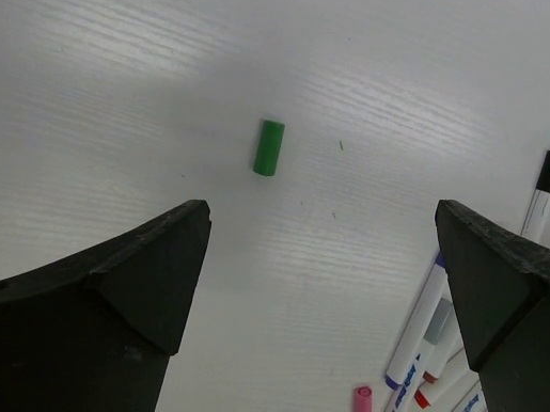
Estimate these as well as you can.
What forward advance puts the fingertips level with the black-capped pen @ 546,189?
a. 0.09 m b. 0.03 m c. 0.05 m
a
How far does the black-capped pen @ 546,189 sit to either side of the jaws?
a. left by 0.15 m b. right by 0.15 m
b
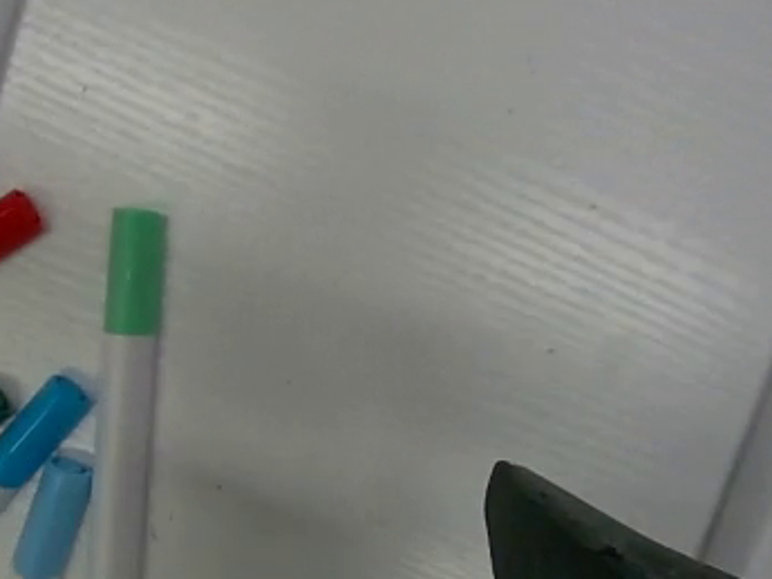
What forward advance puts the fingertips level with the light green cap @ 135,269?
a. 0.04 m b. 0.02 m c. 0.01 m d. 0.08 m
d
